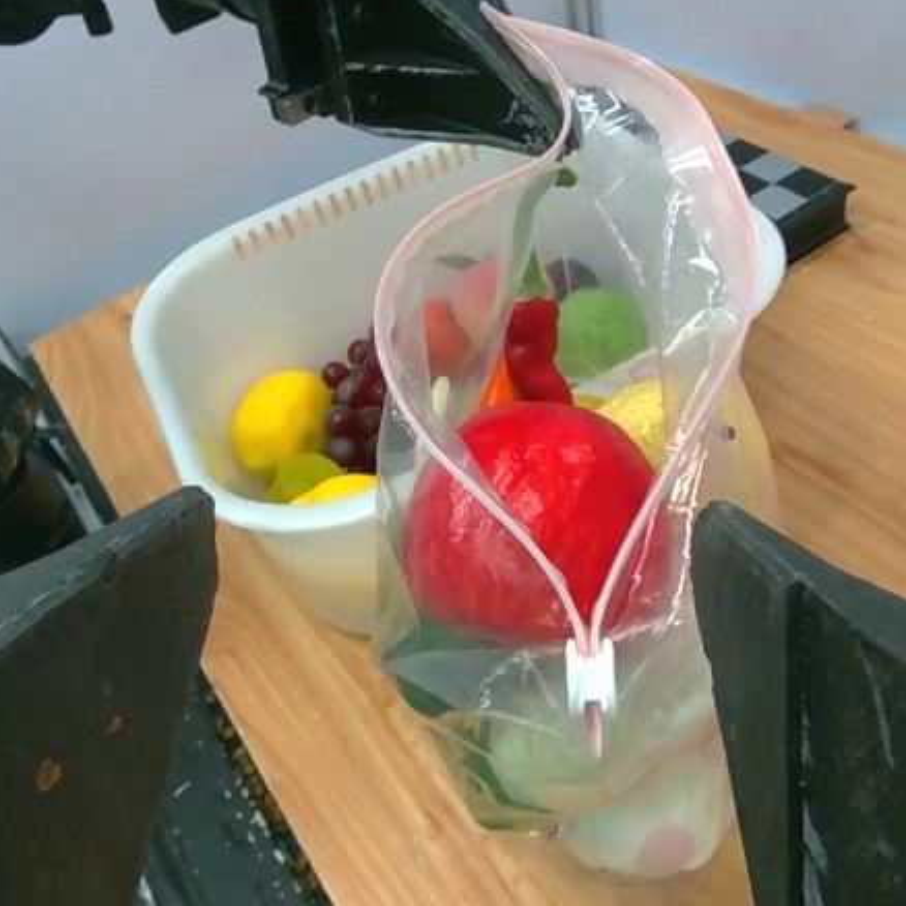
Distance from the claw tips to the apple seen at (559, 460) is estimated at 3.3 in.
